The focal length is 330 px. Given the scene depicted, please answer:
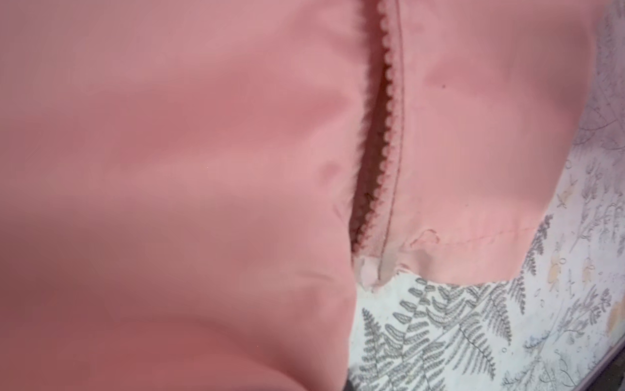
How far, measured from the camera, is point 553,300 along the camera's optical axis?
0.208m

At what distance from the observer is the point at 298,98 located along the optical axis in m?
0.070

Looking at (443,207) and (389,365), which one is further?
(389,365)

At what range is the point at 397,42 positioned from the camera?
0.262 ft

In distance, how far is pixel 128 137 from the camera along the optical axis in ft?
0.190

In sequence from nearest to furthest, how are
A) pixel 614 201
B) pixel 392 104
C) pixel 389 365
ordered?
pixel 392 104
pixel 389 365
pixel 614 201

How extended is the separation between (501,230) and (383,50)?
74mm

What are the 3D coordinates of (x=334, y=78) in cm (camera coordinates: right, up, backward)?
(0.5, 2.4, -7.4)

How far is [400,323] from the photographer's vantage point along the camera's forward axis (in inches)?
4.85

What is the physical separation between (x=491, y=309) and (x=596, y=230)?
13.5cm

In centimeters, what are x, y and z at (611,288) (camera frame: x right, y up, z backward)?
(25.1, -7.3, -27.6)

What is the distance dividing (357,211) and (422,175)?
0.067 ft

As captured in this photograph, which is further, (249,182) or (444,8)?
(444,8)

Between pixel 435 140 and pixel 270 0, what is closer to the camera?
pixel 270 0

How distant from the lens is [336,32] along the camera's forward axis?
0.243 ft

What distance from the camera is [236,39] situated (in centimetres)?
6.4

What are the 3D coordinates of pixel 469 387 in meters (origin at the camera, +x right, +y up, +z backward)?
(0.078, -0.089, -0.162)

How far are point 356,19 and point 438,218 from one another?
57 mm

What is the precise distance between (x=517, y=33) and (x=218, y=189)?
9.9 cm

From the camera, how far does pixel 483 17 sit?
0.310 feet

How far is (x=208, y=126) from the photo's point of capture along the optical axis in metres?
0.062

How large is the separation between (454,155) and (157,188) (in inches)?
3.04

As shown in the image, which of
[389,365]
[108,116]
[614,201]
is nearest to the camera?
[108,116]
